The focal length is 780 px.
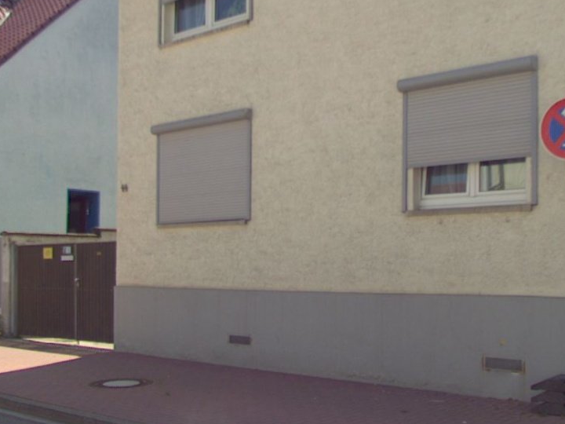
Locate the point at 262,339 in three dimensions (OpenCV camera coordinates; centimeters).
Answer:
(-26, 166, 1037)

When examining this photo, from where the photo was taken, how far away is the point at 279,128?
10.5 meters

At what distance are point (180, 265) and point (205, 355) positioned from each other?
1.39 metres

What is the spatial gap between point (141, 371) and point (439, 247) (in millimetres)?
4406

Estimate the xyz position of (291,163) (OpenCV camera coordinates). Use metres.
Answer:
(0.12, -0.61, 10.30)

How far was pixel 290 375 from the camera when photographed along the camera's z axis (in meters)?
9.97

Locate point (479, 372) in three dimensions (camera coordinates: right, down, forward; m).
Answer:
(2.10, 1.66, 8.26)

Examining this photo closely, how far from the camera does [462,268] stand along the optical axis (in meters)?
8.55

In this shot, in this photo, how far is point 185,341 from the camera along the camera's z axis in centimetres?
1142

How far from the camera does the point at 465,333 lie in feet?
27.6

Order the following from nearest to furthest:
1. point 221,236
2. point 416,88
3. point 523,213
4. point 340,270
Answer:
point 523,213 < point 416,88 < point 340,270 < point 221,236

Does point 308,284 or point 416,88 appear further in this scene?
point 308,284

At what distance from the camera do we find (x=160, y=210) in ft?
39.5

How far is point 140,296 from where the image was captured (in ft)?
40.1

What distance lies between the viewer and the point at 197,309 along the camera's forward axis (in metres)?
11.3

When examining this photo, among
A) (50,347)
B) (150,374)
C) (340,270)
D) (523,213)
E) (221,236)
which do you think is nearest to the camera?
(523,213)

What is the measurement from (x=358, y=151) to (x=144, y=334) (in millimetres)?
4700

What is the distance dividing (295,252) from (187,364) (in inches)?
96.1

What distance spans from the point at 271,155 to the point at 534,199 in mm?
3741

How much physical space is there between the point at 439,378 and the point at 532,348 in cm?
114

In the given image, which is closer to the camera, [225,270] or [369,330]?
[369,330]

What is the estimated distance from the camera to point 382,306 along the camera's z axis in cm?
915

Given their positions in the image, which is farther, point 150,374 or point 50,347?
point 50,347
